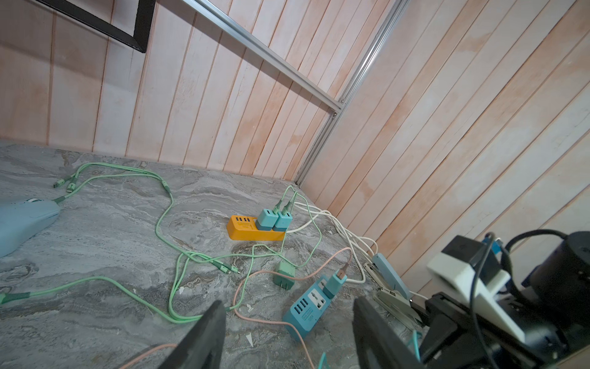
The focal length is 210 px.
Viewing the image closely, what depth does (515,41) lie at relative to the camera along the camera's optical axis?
0.572 metres

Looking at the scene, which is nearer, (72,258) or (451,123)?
(72,258)

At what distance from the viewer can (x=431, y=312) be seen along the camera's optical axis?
0.837 feet

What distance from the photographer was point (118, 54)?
1.395 ft

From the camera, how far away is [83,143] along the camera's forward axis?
46.5 centimetres

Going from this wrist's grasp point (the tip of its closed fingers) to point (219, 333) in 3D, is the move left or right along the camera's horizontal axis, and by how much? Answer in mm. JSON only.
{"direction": "left", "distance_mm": 28}

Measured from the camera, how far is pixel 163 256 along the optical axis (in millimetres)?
354

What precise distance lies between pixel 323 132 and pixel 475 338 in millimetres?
828

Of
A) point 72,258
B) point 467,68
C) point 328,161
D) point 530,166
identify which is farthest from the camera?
point 328,161

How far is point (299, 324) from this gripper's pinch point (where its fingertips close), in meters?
0.304

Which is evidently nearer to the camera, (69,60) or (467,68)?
(69,60)

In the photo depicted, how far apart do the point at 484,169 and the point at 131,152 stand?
986 millimetres

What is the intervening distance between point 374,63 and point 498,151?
504 mm

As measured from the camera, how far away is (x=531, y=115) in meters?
0.550

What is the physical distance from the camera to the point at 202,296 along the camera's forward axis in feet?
1.093

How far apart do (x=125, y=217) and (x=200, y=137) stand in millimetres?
323

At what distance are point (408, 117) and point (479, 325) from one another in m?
0.689

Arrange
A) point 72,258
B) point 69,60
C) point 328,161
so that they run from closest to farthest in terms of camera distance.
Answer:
point 72,258 < point 69,60 < point 328,161

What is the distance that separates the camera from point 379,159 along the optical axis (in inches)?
31.46

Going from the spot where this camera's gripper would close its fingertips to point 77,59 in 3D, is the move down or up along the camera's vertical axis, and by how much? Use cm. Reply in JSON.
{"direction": "up", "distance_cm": 28.2}

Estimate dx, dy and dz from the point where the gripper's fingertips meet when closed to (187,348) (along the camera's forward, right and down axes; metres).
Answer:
(-0.031, -0.032, -0.004)

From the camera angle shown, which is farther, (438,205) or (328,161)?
(328,161)

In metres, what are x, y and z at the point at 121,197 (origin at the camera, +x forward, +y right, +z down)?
(0.407, -0.331, 0.017)

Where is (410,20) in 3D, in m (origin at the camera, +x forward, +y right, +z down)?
(0.743, 0.434, -0.566)

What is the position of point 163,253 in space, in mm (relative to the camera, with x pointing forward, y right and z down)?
(358, -220, 105)

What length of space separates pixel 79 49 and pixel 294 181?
78.2 cm

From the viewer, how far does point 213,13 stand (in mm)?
459
